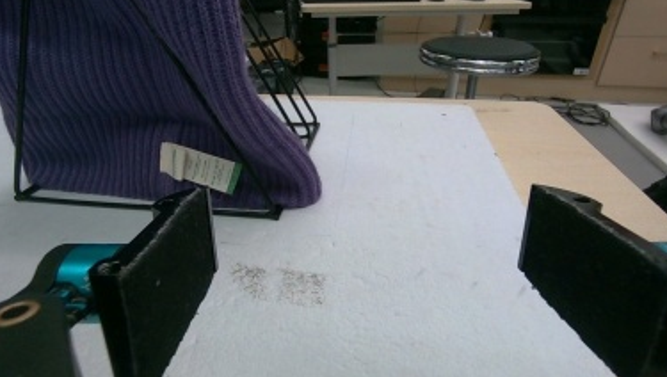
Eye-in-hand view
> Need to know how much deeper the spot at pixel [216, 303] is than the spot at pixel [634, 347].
117 mm
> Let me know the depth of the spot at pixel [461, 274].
202 mm
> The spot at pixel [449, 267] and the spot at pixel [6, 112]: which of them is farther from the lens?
the spot at pixel [6, 112]
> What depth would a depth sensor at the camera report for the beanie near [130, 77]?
231 mm
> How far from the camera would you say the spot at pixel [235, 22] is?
180 mm
